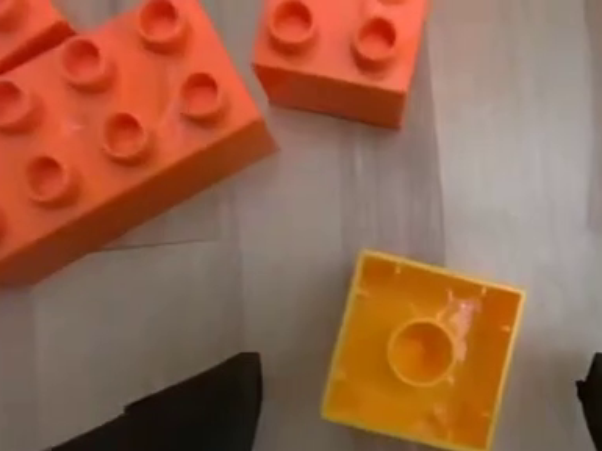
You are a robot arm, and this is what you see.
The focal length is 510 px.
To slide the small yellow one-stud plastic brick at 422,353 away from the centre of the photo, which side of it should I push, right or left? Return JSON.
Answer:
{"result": "left"}
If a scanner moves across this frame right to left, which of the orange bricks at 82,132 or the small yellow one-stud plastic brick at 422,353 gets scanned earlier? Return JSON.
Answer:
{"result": "the small yellow one-stud plastic brick"}
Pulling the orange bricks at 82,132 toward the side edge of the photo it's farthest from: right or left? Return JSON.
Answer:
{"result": "right"}
